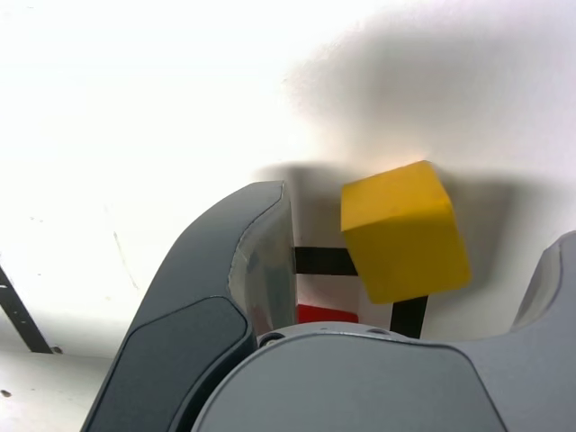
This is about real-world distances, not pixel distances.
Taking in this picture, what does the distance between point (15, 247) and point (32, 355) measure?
11.3 centimetres

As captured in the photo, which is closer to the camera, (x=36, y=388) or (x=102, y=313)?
(x=102, y=313)

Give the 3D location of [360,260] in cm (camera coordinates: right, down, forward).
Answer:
(3.0, 1.7, 14.0)

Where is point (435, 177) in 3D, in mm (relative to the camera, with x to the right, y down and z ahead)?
(60, -16, 140)

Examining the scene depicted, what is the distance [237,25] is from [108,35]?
5.6cm

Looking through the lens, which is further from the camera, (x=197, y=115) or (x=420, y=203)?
(x=197, y=115)

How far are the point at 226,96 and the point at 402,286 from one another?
110mm

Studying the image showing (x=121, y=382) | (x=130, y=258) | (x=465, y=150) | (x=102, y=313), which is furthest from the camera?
(x=102, y=313)

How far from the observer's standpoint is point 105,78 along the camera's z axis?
6.16 inches

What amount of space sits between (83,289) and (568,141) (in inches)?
10.86

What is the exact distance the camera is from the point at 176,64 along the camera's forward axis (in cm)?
14.9

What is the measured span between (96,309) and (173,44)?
0.183 m

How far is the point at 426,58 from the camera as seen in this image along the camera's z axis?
0.445ft

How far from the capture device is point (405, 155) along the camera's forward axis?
6.15 inches

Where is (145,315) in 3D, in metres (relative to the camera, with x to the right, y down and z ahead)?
(-0.029, 0.021, 0.073)

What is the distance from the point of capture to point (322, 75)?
0.144 metres

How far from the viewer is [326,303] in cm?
20.7

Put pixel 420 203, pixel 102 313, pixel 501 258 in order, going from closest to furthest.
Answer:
pixel 420 203
pixel 501 258
pixel 102 313

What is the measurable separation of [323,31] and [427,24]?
3.8 centimetres

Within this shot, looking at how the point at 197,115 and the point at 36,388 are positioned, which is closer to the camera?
the point at 197,115

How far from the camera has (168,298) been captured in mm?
76

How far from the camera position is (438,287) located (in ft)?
0.461

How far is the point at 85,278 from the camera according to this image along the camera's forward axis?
22.4 centimetres
